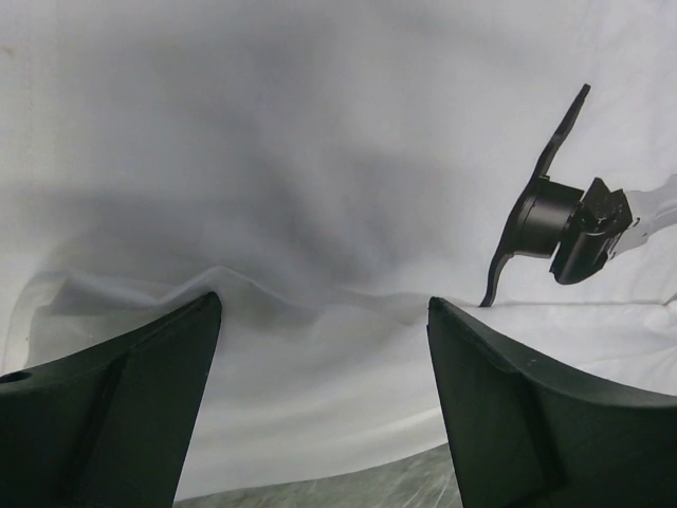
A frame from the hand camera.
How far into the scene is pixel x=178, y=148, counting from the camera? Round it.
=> I'd say 5 in.
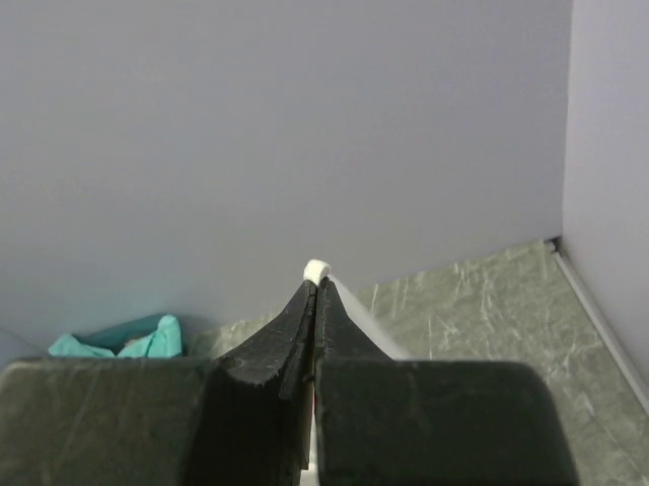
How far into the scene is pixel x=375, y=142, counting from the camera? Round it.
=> I'd say 23 in.
